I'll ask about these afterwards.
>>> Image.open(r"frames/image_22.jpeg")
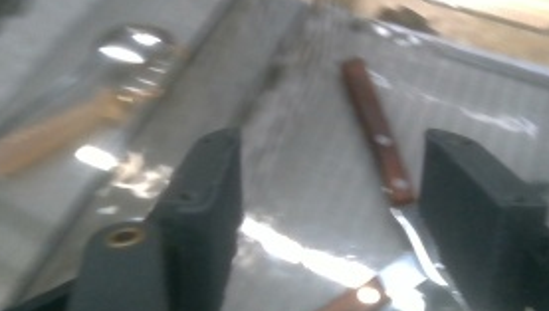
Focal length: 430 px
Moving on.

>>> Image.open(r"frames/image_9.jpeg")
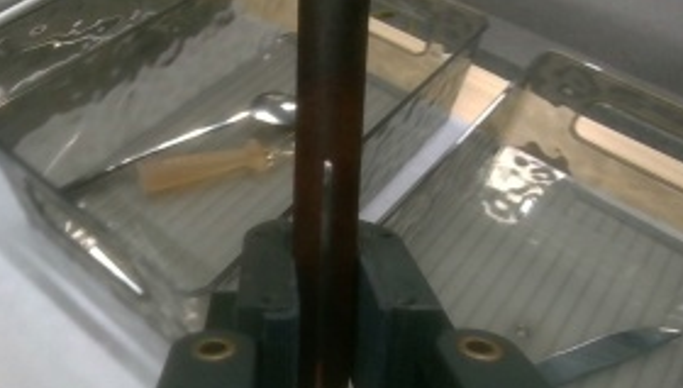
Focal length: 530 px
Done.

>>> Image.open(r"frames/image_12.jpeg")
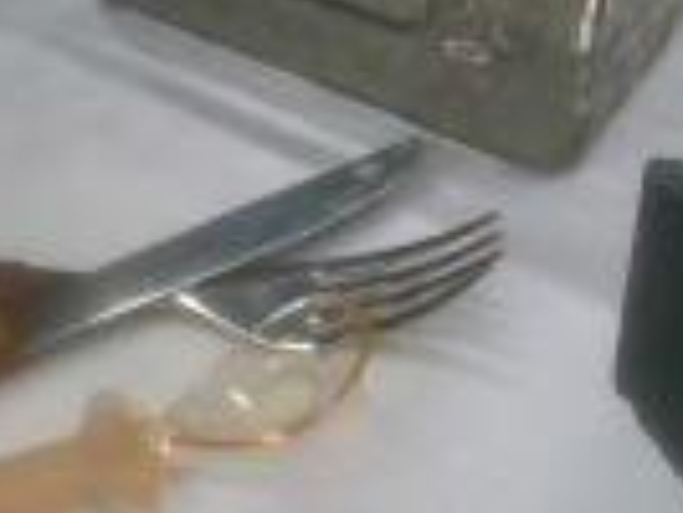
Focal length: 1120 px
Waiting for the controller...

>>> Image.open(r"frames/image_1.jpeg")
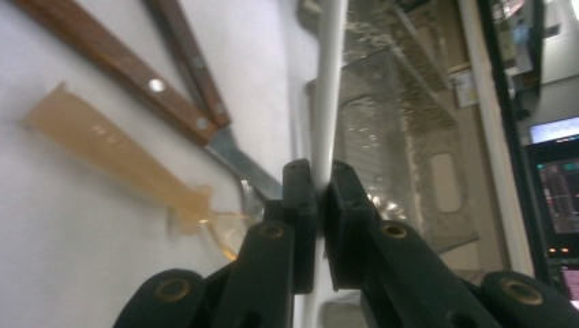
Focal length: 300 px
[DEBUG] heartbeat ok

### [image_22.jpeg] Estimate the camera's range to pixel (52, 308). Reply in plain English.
The z-distance from the camera to pixel (52, 308) is 6.6 cm.

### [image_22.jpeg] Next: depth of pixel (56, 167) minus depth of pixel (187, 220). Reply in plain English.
How much farther pixel (56, 167) is than pixel (187, 220) from the camera: 18.7 cm.

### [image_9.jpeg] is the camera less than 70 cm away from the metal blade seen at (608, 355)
Yes

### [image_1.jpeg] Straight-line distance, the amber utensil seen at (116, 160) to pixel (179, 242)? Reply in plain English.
In the real scene, the amber utensil seen at (116, 160) and pixel (179, 242) are separated by 5.2 cm, point to point.

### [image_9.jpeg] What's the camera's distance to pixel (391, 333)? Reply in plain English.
Pixel (391, 333) is at a depth of 7.0 cm.

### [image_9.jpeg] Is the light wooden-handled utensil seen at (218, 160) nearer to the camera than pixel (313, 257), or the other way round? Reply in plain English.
Of pixel (313, 257) and the light wooden-handled utensil seen at (218, 160), nearest the camera position is pixel (313, 257).

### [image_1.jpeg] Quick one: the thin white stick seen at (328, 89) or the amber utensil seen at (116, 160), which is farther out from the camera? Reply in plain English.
Of the amber utensil seen at (116, 160) and the thin white stick seen at (328, 89), the one with the larger depth is the amber utensil.

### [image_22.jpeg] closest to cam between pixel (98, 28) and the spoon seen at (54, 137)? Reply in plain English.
Comparing how far pixel (98, 28) and the spoon seen at (54, 137) are from the camera, the nearer is the spoon seen at (54, 137).

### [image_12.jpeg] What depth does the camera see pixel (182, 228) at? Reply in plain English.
Looking through the camera, pixel (182, 228) is about 26.5 cm away.

